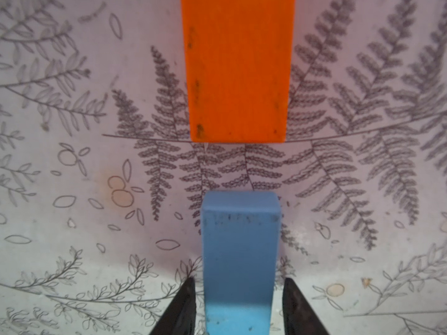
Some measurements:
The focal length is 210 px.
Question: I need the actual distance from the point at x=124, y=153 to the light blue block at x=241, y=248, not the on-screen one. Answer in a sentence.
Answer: They're about 54 mm apart.

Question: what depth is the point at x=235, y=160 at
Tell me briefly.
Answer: Approximately 77 mm.

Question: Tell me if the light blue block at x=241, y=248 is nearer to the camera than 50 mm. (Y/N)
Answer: N.

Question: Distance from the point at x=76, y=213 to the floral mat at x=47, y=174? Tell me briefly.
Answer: 17 mm

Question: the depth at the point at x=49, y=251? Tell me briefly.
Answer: Depth: 99 mm.

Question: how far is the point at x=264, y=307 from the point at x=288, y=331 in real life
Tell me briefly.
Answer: Just about 13 mm.

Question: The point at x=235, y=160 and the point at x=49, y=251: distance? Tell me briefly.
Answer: Just about 92 mm.

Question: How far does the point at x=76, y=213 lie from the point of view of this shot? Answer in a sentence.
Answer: It's roughly 91 mm from the lens.

